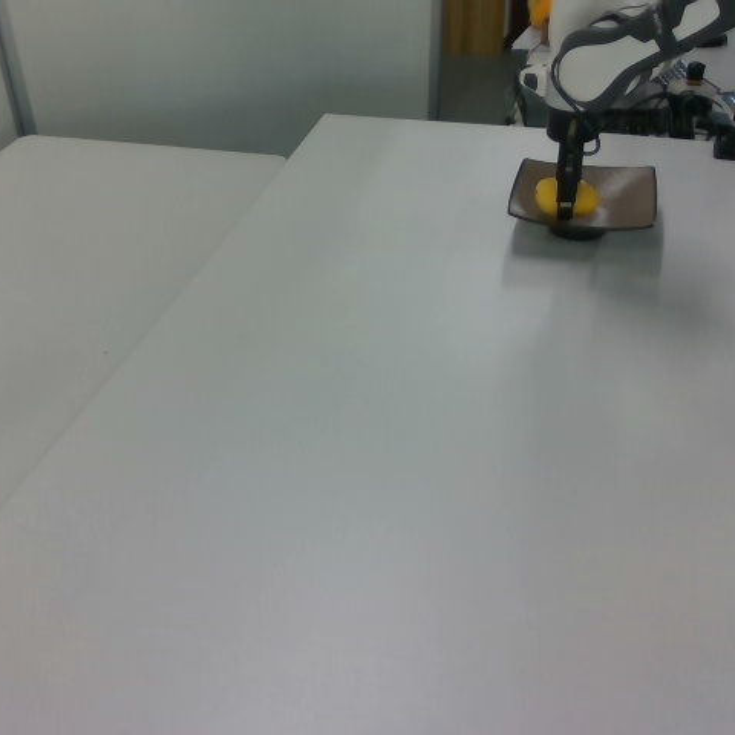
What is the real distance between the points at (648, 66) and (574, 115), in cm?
24.4
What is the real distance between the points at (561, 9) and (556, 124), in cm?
16.5
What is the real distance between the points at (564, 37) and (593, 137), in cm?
16.0
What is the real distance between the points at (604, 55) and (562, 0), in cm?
14.4
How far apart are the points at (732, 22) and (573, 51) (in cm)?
18.7
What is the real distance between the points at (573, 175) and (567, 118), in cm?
7.9
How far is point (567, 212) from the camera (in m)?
1.397
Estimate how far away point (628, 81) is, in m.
1.119
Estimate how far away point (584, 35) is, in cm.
113.6
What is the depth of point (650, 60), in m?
1.082
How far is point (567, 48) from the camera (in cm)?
115.3
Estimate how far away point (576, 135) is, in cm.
132.0
